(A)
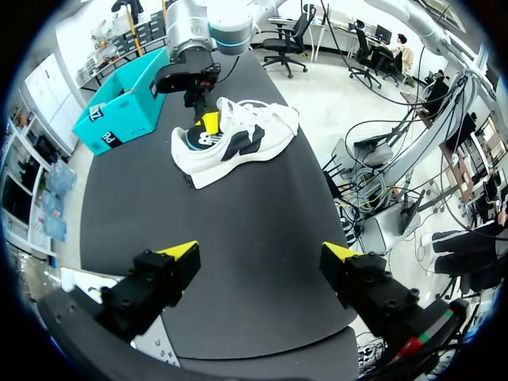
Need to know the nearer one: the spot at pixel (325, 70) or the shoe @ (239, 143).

The shoe @ (239, 143) is closer to the camera.

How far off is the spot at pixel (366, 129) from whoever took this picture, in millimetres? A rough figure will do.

Close to 1500 mm.

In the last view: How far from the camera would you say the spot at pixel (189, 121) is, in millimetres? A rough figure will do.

It's roughly 418 mm from the lens.

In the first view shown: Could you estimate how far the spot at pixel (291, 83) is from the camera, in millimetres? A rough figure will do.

The depth is 1802 mm.

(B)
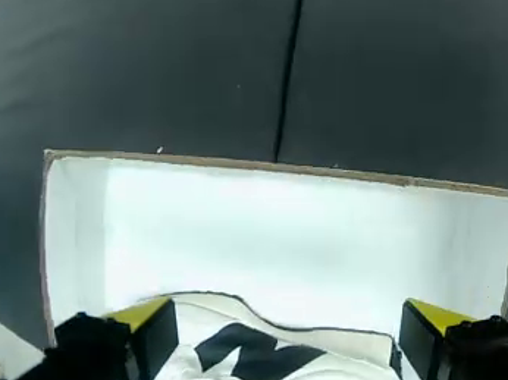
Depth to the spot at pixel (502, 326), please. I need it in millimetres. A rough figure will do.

I'd estimate 65 mm.

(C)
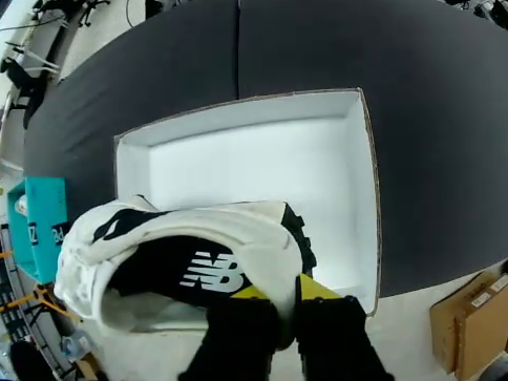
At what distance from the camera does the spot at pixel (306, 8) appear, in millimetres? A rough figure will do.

It's 340 mm away.

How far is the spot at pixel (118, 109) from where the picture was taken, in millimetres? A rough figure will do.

436 mm from the camera.

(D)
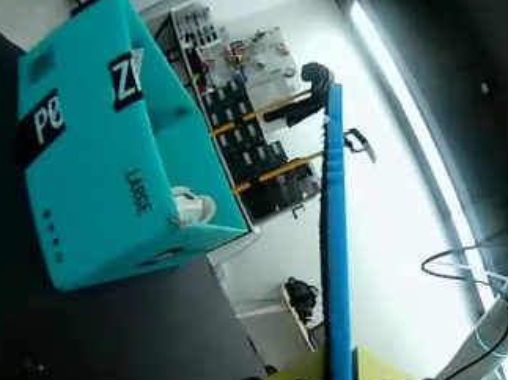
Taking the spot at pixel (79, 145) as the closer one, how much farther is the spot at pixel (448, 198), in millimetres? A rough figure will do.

by 2479 mm

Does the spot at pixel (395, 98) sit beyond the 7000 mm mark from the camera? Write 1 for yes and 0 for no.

0

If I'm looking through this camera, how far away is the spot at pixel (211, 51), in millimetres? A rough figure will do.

3343 mm, roughly.

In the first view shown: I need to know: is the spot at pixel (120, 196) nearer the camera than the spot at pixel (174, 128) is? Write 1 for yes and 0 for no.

1

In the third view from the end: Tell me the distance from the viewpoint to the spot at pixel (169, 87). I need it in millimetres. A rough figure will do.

I'd say 315 mm.

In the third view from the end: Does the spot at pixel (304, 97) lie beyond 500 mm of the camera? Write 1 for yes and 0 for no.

0

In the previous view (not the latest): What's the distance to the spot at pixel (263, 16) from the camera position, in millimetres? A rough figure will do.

I'd estimate 360 mm.

